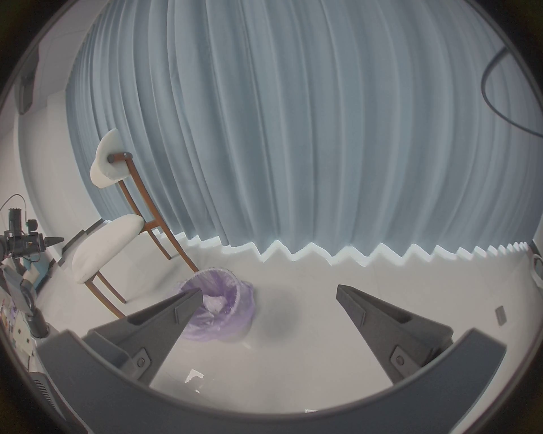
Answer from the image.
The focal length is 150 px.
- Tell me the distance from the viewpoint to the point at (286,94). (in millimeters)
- 402mm
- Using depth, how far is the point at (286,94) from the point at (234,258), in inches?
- 32.7in
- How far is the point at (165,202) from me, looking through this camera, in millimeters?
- 920mm
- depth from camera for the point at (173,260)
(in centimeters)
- 87.1cm
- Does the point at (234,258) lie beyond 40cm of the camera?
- Yes
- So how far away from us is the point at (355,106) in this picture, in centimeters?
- 37.3cm
